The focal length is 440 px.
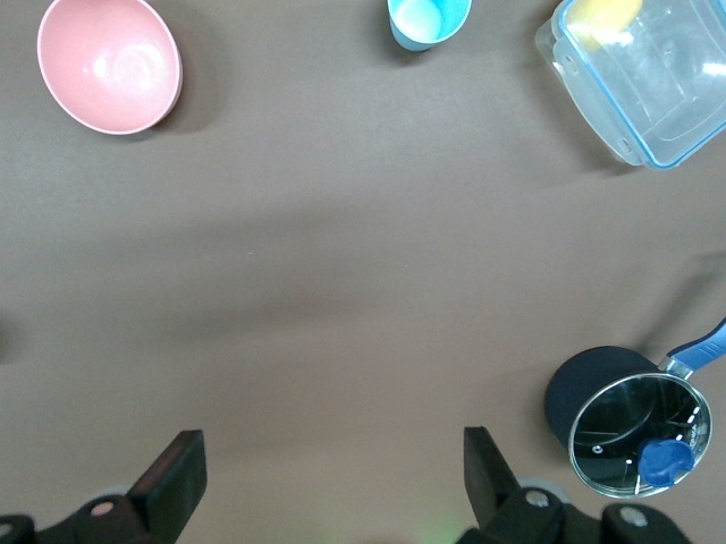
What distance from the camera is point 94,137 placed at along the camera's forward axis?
0.49m

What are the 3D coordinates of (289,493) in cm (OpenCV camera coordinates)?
(-11.0, 31.8, 63.1)

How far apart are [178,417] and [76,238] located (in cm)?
26.5

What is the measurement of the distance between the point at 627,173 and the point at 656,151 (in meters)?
0.07

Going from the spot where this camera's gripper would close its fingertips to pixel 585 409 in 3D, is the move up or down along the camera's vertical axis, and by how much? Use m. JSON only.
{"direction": "down", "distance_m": 0.100}

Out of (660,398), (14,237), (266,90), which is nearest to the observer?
(266,90)

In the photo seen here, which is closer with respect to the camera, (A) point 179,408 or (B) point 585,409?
(B) point 585,409

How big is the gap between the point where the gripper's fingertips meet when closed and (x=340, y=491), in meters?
0.53

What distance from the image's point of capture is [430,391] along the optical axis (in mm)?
591

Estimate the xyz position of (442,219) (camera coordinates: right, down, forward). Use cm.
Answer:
(9.2, -6.5, 52.6)

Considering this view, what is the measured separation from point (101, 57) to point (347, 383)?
1.543 feet

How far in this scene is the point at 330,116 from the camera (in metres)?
0.49

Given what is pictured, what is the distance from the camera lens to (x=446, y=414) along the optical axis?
1.971ft

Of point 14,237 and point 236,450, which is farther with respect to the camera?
point 236,450

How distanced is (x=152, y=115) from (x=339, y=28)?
0.22 metres

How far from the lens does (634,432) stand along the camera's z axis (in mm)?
583

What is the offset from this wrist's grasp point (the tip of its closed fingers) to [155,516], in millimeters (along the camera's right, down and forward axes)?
(-44, 4, -49)

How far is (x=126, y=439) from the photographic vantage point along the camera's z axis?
0.60m

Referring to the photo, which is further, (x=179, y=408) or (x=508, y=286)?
(x=179, y=408)

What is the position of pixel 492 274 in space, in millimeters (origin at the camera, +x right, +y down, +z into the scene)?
(158, 1, 547)

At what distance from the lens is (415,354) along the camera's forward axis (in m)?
0.57

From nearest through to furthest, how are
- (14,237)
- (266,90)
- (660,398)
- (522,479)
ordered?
1. (266,90)
2. (14,237)
3. (660,398)
4. (522,479)

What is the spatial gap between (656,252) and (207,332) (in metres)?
0.58

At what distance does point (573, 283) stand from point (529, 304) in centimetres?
6.0

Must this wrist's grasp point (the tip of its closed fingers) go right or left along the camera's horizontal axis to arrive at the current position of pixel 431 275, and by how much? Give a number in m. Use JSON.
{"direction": "right", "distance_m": 0.092}

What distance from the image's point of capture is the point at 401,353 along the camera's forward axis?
1.883ft

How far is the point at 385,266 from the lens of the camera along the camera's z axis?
0.54m
